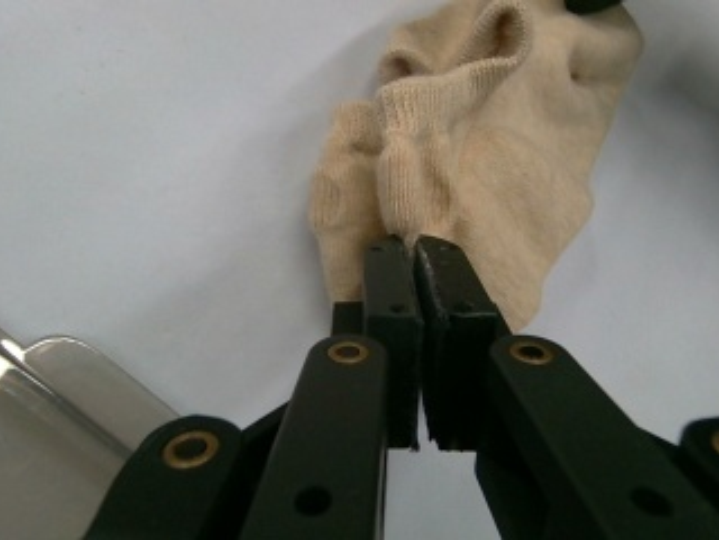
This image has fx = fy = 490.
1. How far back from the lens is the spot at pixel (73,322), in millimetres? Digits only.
102
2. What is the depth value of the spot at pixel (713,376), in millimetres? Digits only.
173
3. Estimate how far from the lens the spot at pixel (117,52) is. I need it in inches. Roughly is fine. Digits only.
5
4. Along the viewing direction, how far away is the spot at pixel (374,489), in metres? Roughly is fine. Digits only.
0.05
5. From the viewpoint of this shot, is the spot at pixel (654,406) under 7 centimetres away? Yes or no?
no
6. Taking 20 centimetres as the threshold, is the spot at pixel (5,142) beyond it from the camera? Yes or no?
no
